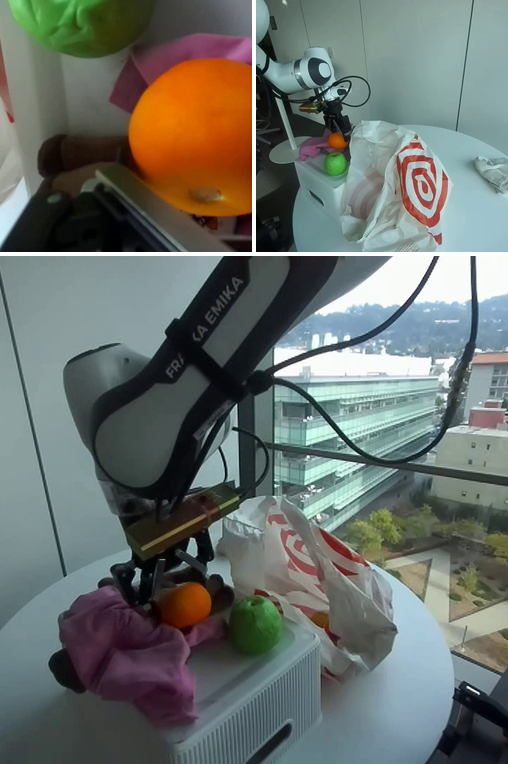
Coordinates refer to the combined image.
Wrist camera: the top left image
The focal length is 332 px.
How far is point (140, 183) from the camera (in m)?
0.113
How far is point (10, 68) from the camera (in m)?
0.229
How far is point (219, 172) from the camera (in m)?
0.124
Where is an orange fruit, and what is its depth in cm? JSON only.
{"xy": [215, 127], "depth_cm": 12.0}
